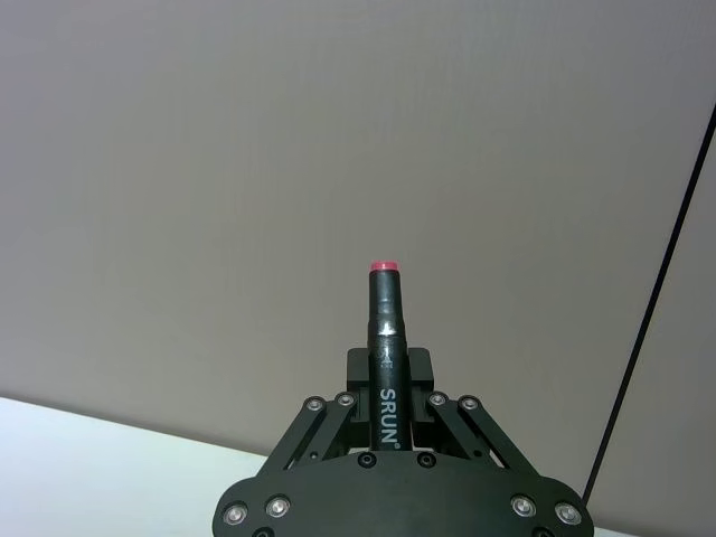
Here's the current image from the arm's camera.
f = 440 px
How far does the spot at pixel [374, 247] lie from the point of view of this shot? 27.8 centimeters
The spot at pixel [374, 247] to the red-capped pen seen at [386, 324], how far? 12.1 centimeters
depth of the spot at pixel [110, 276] 31.6 centimeters
